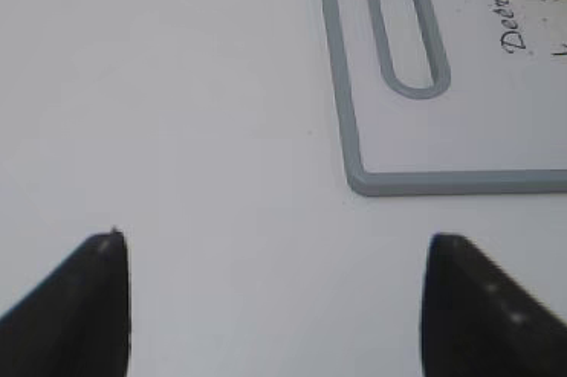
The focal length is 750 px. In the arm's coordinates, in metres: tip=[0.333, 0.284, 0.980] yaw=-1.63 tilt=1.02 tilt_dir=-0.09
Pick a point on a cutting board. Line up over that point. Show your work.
Cutting board: at (479, 83)
Going straight down, the gripper lands: below the image
Error right in the image: about 0.132 m
Error up in the image: about 0.221 m
Image right, in the arm's axes = (cos(yaw), sin(yaw)) = (cos(-1.63), sin(-1.63)) = (-0.059, -0.998)
Image up, in the arm's axes = (-sin(yaw), cos(yaw)) = (0.998, -0.059)
Move = error right * image right + error up * image up = 0.132 * (-0.059, -0.998) + 0.221 * (0.998, -0.059) = (0.213, -0.145) m
Goal = tip + move = (0.333, 0.284) + (0.213, -0.145) = (0.546, 0.139) m
Length of the move = sqrt(0.213^2 + (-0.145)^2) = 0.258 m
Lined up before moving (within 0.02 m)? 0.258 >= 0.02, so no
